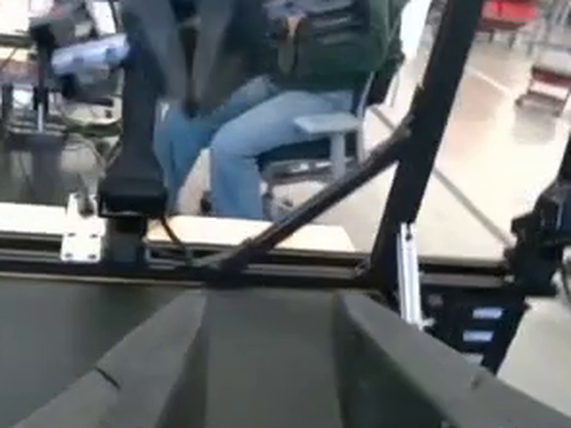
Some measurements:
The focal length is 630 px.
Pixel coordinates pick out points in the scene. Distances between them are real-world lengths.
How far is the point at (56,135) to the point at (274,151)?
~41.7 in.
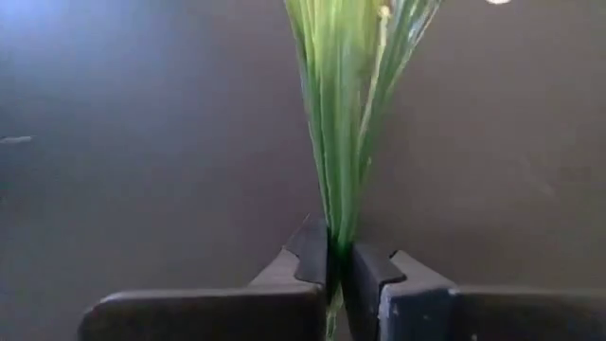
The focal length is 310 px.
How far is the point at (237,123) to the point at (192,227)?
~2.7 in.
